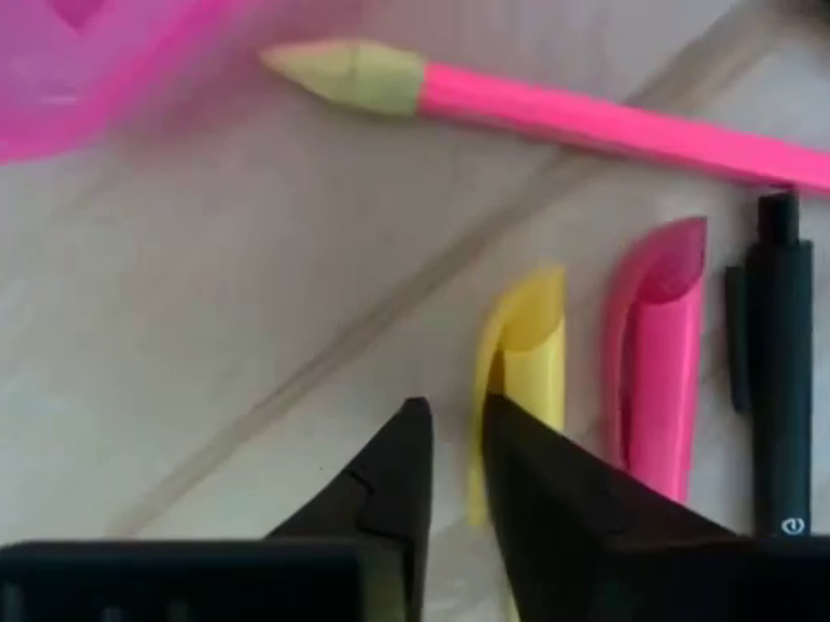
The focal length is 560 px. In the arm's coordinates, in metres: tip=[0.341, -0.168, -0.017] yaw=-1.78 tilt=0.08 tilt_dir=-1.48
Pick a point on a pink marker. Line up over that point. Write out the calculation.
Pink marker: pixel (656, 353)
Going straight down, the gripper lands at: (452, 415)
Error right in the picture ≈ 0.031 m
Error up in the picture ≈ 0.019 m
Picture right, in the arm's axes = (cos(yaw), sin(yaw)) = (cos(-1.78), sin(-1.78)) = (-0.208, -0.978)
Picture up, in the arm's axes = (-sin(yaw), cos(yaw)) = (0.978, -0.208)
Move = error right * picture right + error up * picture up = 0.031 * (-0.208, -0.978) + 0.019 * (0.978, -0.208) = (0.012, -0.034) m
Goal = tip + move = (0.341, -0.168) + (0.012, -0.034) = (0.353, -0.202) m
Length of the move = sqrt(0.012^2 + (-0.034)^2) = 0.036 m
Lined up before moving (within 0.02 m)? 0.036 >= 0.02, so no
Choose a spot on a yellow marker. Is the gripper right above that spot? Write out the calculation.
Yellow marker: pixel (521, 365)
Going straight down, the gripper lands at: (452, 415)
Error right in the picture ≈ 0.009 m
Error up in the picture ≈ 0.016 m
Picture right, in the arm's axes = (cos(yaw), sin(yaw)) = (cos(-1.78), sin(-1.78)) = (-0.208, -0.978)
Picture up, in the arm's axes = (-sin(yaw), cos(yaw)) = (0.978, -0.208)
Move = error right * picture right + error up * picture up = 0.009 * (-0.208, -0.978) + 0.016 * (0.978, -0.208) = (0.014, -0.012) m
Goal = tip + move = (0.341, -0.168) + (0.014, -0.012) = (0.355, -0.180) m
Length of the move = sqrt(0.014^2 + (-0.012)^2) = 0.018 m
Lined up (within 0.02 m)? 0.018 < 0.02, so yes
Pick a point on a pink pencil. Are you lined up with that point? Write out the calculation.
Pink pencil: pixel (621, 121)
Going straight down, the gripper lands at: (452, 415)
Error right in the picture ≈ 0.020 m
Error up in the picture ≈ 0.053 m
Picture right, in the arm's axes = (cos(yaw), sin(yaw)) = (cos(-1.78), sin(-1.78)) = (-0.208, -0.978)
Picture up, in the arm's axes = (-sin(yaw), cos(yaw)) = (0.978, -0.208)
Move = error right * picture right + error up * picture up = 0.020 * (-0.208, -0.978) + 0.053 * (0.978, -0.208) = (0.048, -0.031) m
Goal = tip + move = (0.341, -0.168) + (0.048, -0.031) = (0.389, -0.199) m
Length of the move = sqrt(0.048^2 + (-0.031)^2) = 0.057 m
Lined up (within 0.02 m)? 0.057 >= 0.02, so no
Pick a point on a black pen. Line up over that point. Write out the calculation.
Black pen: pixel (777, 380)
Going straight down, the gripper lands at: (452, 415)
Error right in the picture ≈ 0.053 m
Error up in the picture ≈ 0.012 m
Picture right, in the arm's axes = (cos(yaw), sin(yaw)) = (cos(-1.78), sin(-1.78)) = (-0.208, -0.978)
Picture up, in the arm's axes = (-sin(yaw), cos(yaw)) = (0.978, -0.208)
Move = error right * picture right + error up * picture up = 0.053 * (-0.208, -0.978) + 0.012 * (0.978, -0.208) = (0.001, -0.054) m
Goal = tip + move = (0.341, -0.168) + (0.001, -0.054) = (0.342, -0.222) m
Length of the move = sqrt(0.001^2 + (-0.054)^2) = 0.054 m
Lined up before moving (within 0.02 m)? 0.054 >= 0.02, so no
